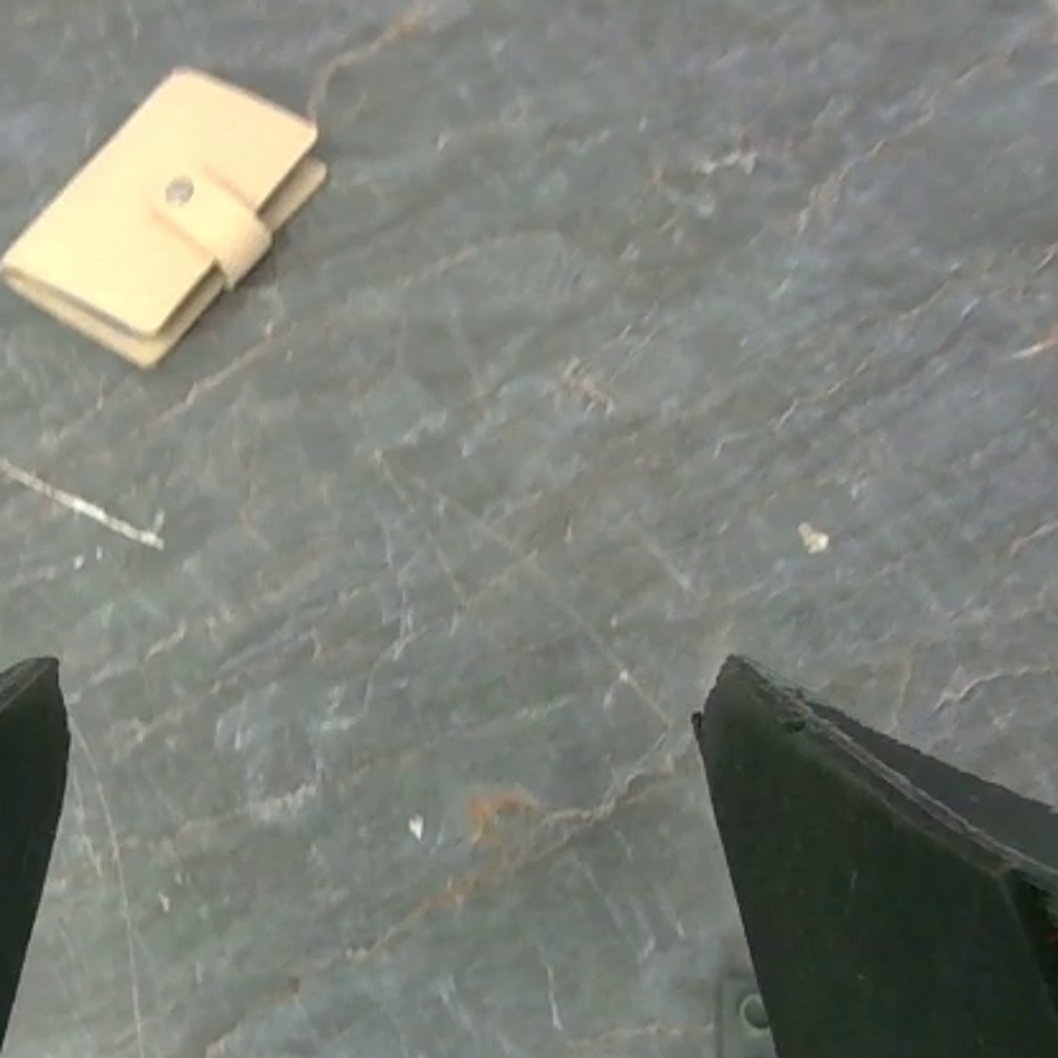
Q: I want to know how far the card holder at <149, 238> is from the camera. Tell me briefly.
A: Along the camera's viewing axis, the card holder at <149, 238> is 385 mm out.
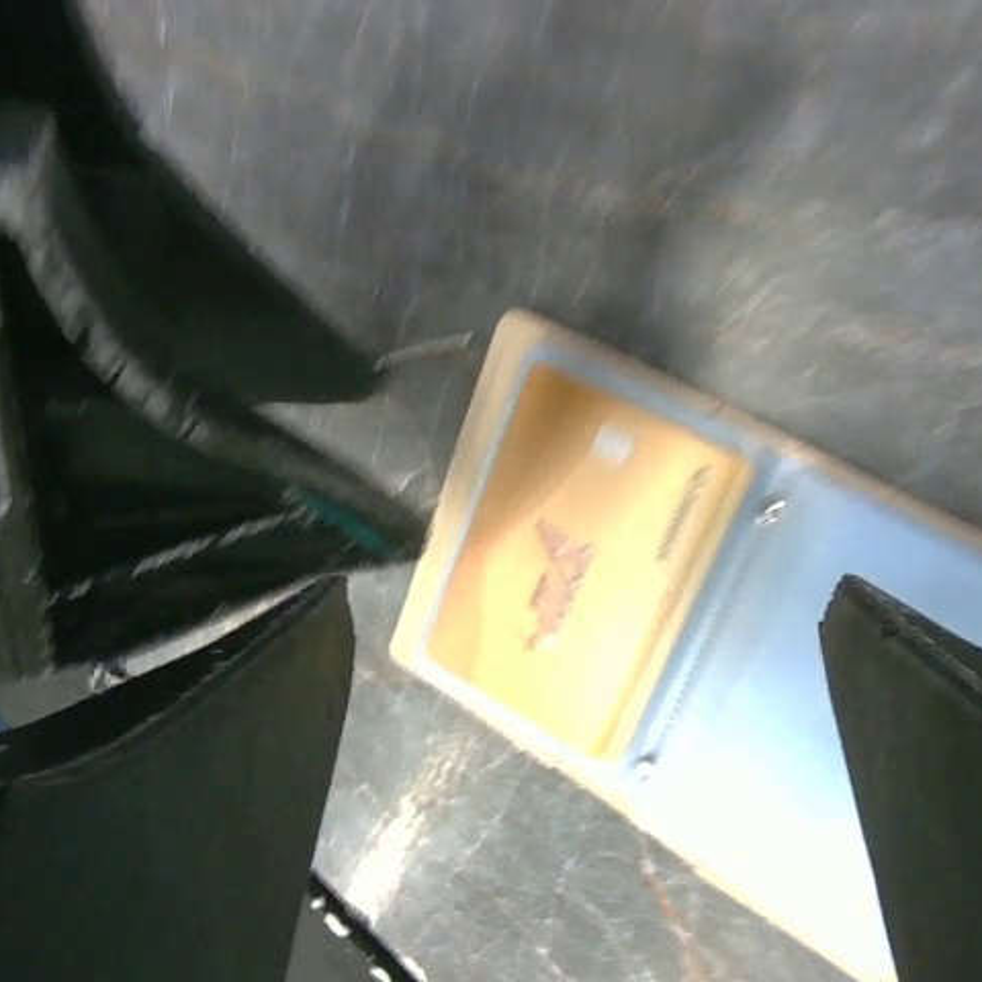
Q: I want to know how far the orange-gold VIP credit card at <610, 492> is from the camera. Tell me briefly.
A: Along the camera's viewing axis, the orange-gold VIP credit card at <610, 492> is 207 mm out.
